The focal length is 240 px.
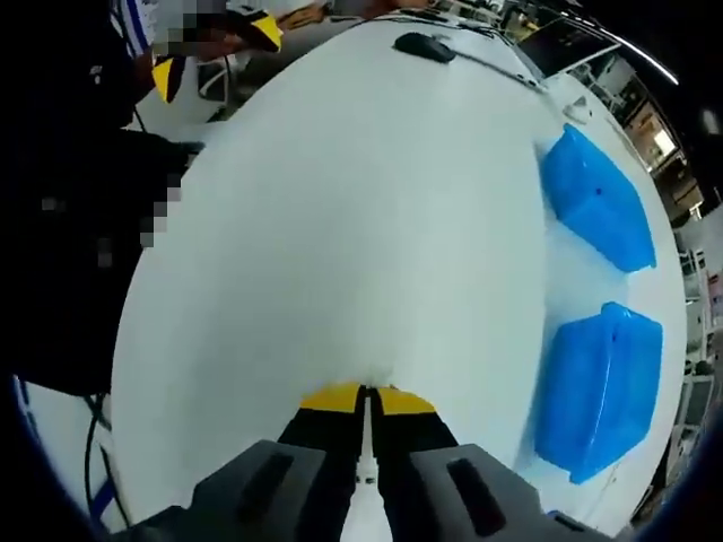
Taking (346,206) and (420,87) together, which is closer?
(346,206)

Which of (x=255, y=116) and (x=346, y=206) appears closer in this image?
(x=346, y=206)

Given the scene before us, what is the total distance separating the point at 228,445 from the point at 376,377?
109mm

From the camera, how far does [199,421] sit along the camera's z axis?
10.7 centimetres

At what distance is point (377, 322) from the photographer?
5.30 inches

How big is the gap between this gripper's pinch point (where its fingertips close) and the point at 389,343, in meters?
0.02

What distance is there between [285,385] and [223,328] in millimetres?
53

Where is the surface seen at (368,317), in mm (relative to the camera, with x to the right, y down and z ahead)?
(2, 25, 135)

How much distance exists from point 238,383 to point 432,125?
0.844 ft

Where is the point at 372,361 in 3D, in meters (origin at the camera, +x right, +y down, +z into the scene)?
(0.004, 0.049, 0.128)

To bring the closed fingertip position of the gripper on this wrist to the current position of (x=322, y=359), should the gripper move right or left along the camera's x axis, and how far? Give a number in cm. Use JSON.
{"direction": "left", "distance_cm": 3.6}

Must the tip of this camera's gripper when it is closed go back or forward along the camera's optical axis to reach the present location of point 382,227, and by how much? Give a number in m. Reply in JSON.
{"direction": "forward", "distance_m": 0.024}

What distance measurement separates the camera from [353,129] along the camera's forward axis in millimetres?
178

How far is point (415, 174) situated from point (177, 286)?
19.3 centimetres

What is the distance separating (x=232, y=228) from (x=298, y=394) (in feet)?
0.38

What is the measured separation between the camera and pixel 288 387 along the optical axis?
12.1cm

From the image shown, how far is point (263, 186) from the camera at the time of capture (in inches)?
6.16

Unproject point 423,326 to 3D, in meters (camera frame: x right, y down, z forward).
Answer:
(0.033, 0.031, 0.135)

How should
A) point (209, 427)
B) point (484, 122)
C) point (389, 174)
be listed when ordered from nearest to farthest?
point (209, 427)
point (389, 174)
point (484, 122)

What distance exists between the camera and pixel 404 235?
0.15 metres

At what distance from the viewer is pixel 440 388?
12.5 centimetres

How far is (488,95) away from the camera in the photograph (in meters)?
0.23

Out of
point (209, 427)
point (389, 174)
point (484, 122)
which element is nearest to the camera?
point (209, 427)

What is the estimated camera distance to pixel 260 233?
14.6cm

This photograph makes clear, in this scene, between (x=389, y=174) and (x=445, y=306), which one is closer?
(x=445, y=306)

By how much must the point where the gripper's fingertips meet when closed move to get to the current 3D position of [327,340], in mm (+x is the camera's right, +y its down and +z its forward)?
(-33, -18, 2)

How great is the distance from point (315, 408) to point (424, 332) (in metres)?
0.08
